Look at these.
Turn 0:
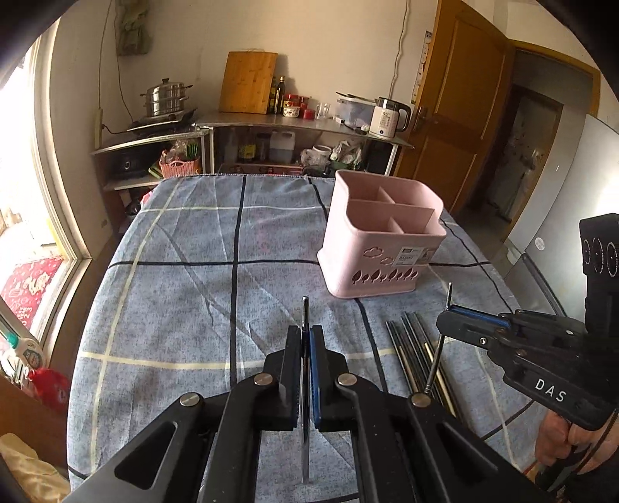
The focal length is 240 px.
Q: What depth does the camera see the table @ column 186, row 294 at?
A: 11.0 inches
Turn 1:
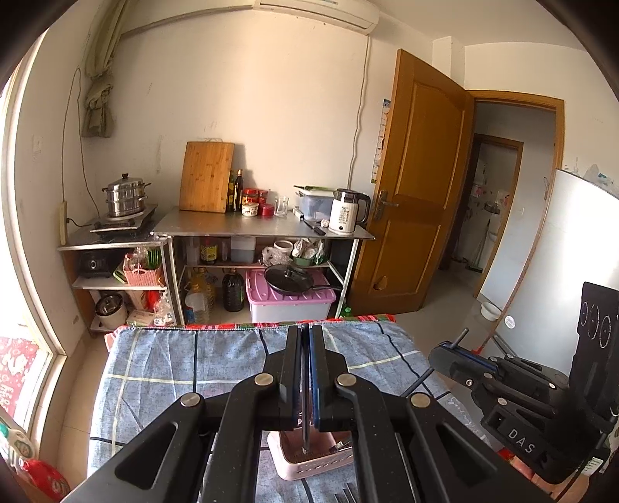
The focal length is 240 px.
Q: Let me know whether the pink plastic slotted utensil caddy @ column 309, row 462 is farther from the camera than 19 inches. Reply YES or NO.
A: NO
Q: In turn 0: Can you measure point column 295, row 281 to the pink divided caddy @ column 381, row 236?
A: 5.2 inches
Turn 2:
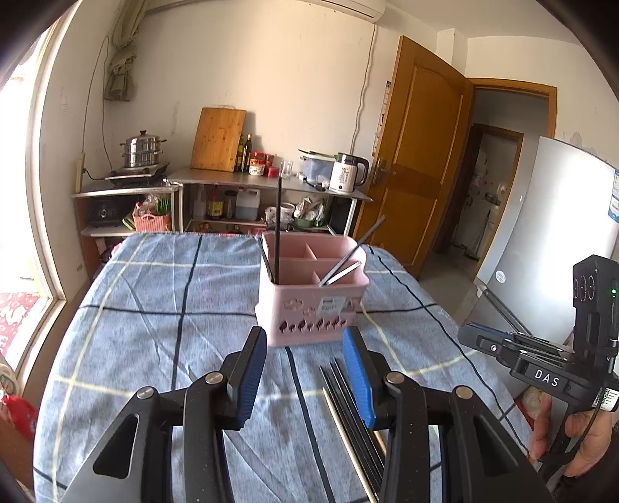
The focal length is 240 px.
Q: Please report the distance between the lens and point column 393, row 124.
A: 49.4 inches
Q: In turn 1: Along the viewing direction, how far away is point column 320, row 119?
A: 53.4 inches
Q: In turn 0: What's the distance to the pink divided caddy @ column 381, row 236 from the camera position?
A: 10.0 inches
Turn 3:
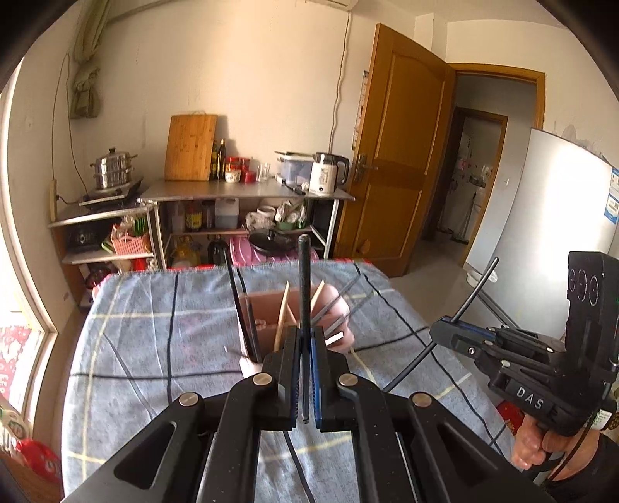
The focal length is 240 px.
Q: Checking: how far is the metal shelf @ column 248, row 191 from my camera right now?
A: 47.6 inches
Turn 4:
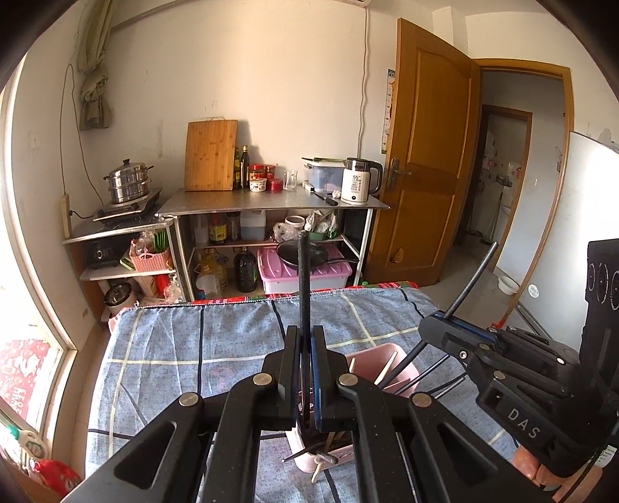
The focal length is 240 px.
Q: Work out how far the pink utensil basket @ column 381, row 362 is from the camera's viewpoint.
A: 11.0 inches
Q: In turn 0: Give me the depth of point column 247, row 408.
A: 2.6 inches
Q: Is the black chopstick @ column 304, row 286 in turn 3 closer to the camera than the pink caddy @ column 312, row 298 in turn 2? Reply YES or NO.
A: YES
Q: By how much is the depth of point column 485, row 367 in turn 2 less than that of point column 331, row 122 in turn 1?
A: 40.9 inches
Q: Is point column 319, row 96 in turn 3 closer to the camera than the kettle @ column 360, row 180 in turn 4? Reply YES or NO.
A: NO
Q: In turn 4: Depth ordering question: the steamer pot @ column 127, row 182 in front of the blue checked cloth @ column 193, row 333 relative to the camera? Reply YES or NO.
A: NO
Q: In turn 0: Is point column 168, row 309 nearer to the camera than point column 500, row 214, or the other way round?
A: Point column 168, row 309
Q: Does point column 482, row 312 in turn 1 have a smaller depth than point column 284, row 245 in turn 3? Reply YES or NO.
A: NO
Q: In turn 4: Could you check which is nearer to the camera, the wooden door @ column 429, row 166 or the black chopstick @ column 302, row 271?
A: The black chopstick
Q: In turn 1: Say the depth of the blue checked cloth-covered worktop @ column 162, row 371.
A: 15.9 inches
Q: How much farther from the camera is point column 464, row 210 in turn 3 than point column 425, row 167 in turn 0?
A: 71.4 inches
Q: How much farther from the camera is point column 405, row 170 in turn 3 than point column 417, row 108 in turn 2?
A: 11.2 inches
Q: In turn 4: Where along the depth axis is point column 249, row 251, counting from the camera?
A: 62.7 inches
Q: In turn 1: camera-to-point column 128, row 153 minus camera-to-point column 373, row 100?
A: -11.1 inches
